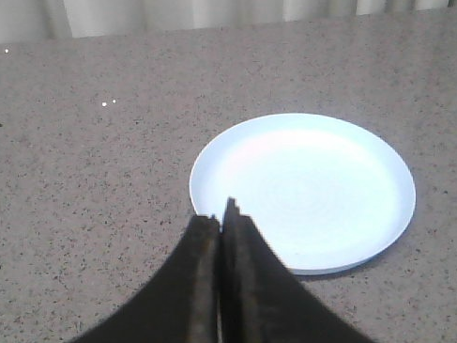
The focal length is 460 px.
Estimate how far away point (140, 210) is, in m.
0.402
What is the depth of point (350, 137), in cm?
44.1
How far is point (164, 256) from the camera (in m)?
0.362
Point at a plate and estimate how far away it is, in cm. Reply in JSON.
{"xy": [326, 190], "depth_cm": 40.6}
